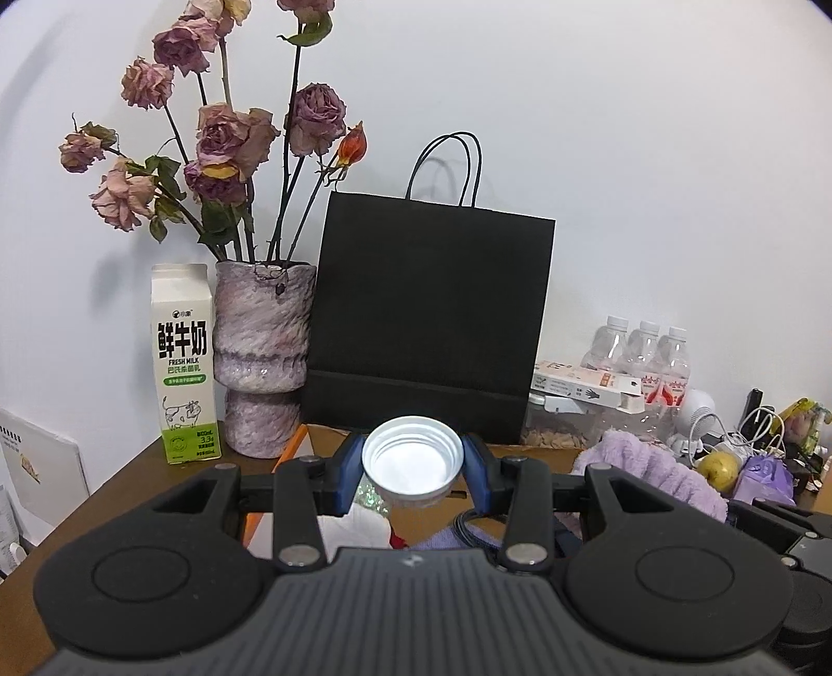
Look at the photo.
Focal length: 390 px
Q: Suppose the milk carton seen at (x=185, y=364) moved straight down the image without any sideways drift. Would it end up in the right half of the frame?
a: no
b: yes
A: a
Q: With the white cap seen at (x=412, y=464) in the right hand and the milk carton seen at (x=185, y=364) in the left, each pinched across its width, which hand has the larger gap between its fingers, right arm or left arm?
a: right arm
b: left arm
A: b
